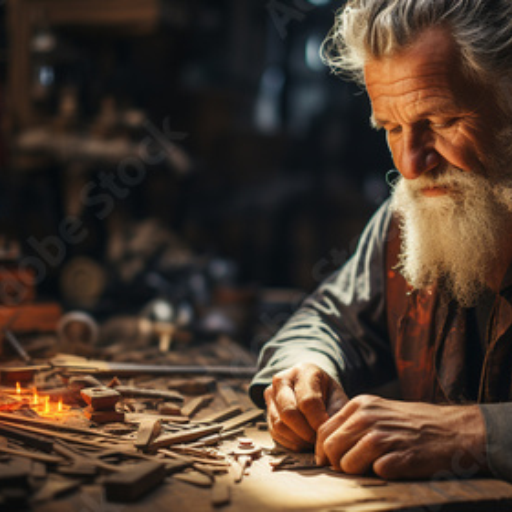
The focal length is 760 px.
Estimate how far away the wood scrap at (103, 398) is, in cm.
232.4
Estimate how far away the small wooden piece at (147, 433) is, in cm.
214.5
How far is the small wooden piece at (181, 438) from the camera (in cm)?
218.8
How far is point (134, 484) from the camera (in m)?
1.731
